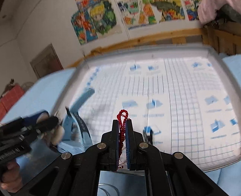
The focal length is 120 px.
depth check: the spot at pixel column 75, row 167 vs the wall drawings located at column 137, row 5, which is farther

The wall drawings located at column 137, row 5.

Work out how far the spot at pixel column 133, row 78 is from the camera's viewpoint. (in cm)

About 23.8cm.

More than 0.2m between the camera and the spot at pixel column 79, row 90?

yes

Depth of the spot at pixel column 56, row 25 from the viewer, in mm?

I'd estimate 1043mm.

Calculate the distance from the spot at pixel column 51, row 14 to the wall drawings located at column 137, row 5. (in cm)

About 107.6cm.

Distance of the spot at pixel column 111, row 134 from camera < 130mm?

yes

